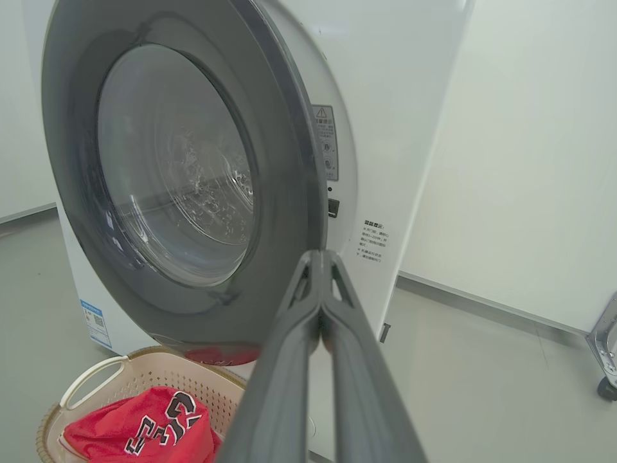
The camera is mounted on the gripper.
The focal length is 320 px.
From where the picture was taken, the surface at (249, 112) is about 29.7 centimeters away.
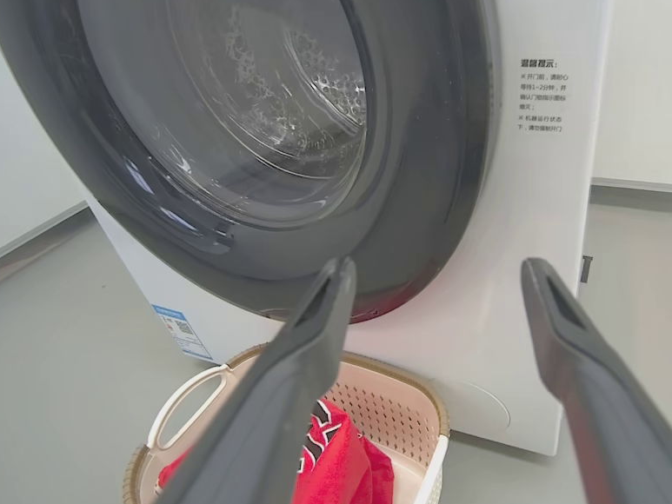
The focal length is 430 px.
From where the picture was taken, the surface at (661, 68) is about 67.0 centimeters away.
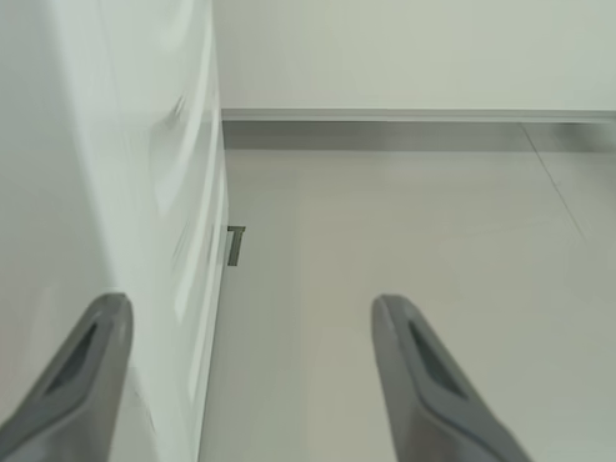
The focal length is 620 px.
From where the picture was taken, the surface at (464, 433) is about 8.1 centimeters away.
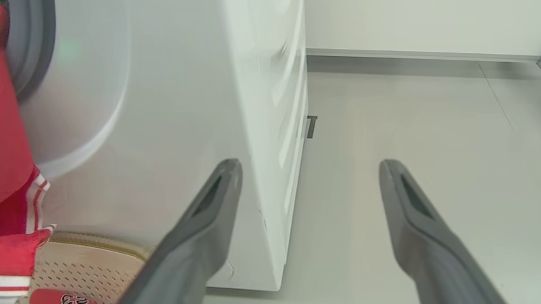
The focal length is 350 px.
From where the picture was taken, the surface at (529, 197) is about 57.6 centimeters away.
